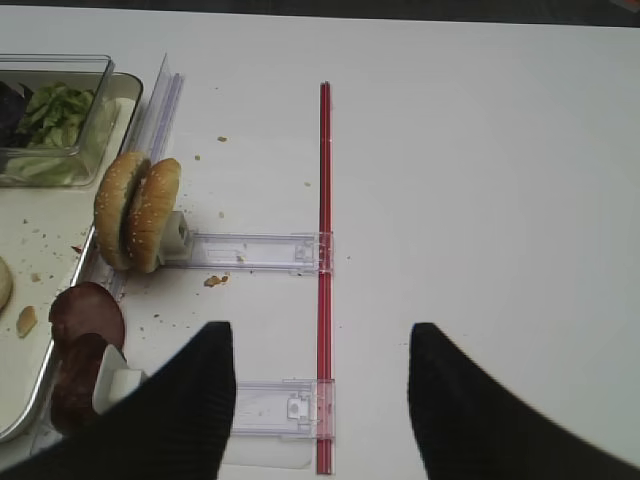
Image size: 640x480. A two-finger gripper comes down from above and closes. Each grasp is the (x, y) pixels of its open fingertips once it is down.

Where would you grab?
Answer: [[90, 196], [204, 214]]

